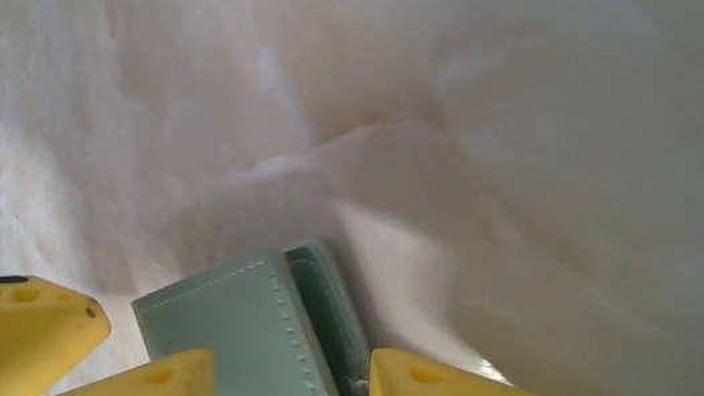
<question>How far laterally do the gripper fingers have to travel to be aligned with the green card holder at (272, 311) in cm?</question>
<answer>0.4 to the left</answer>
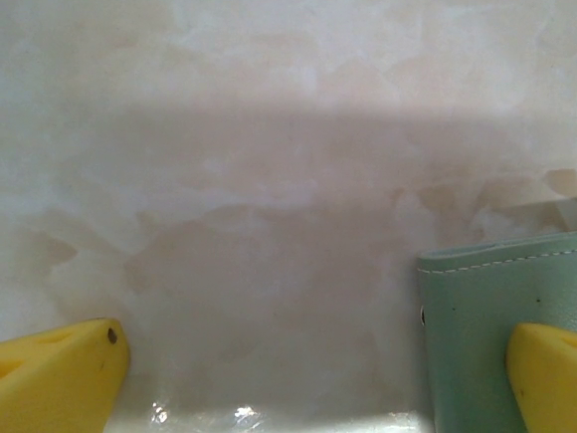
<question>How far laterally do the gripper fingers have to travel to be aligned with the green card holder at (571, 281) in cm?</question>
<answer>6.2 to the right</answer>
